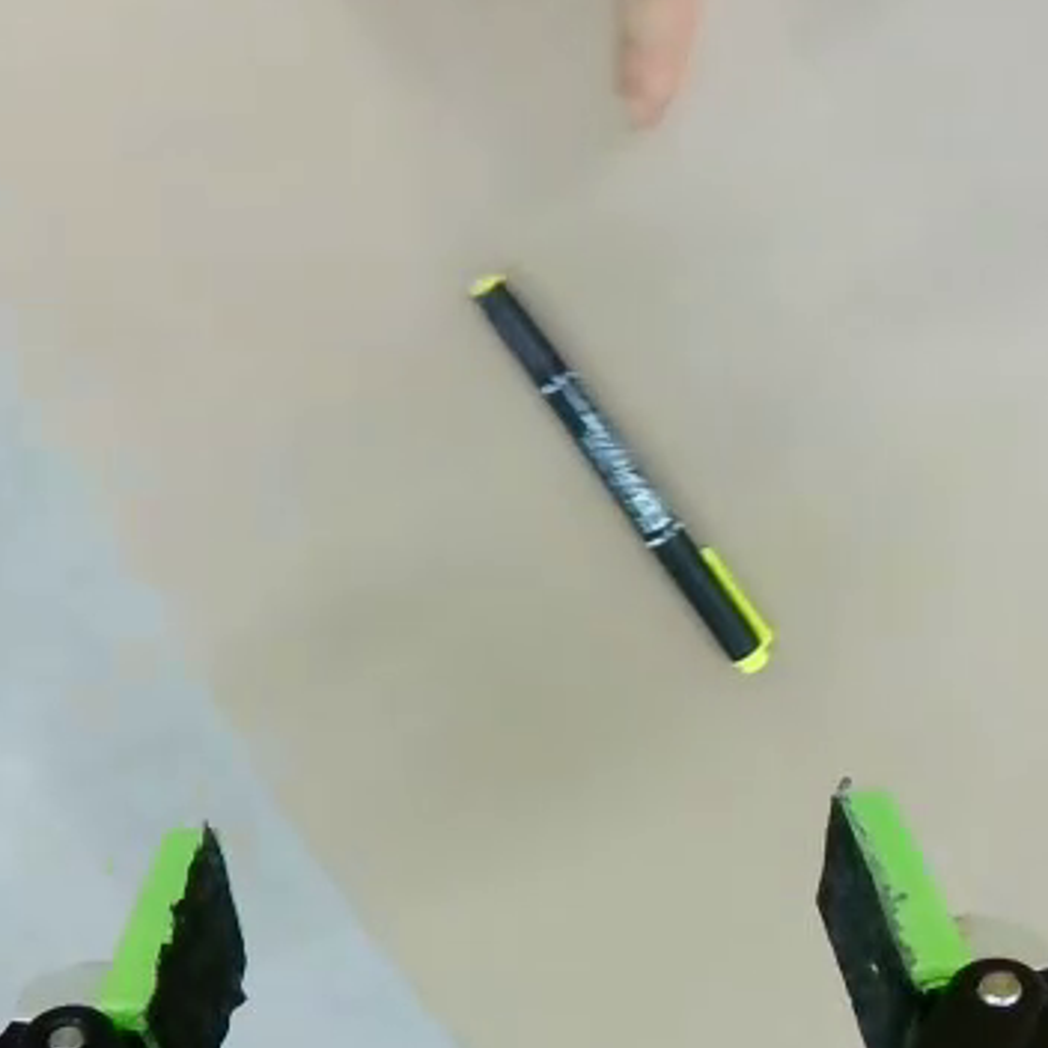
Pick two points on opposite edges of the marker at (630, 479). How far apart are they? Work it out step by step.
Real size ~ 13.4 cm
Edge pixels: (484, 281), (764, 662)
Apparent size = sqrt((764 - 484)**2 + (662 - 281)**2) = 473 px
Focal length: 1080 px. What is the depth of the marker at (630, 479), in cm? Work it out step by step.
Distance = focal length * real size / apparent size = 1080 * 13.4 / 473 = 30.6 cm
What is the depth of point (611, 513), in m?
0.31
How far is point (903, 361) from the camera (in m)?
0.28
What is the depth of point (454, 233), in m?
0.30
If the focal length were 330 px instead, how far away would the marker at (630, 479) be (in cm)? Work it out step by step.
Distance = focal length * real size / apparent size = 330 * 13.4 / 473 = 9.3 cm
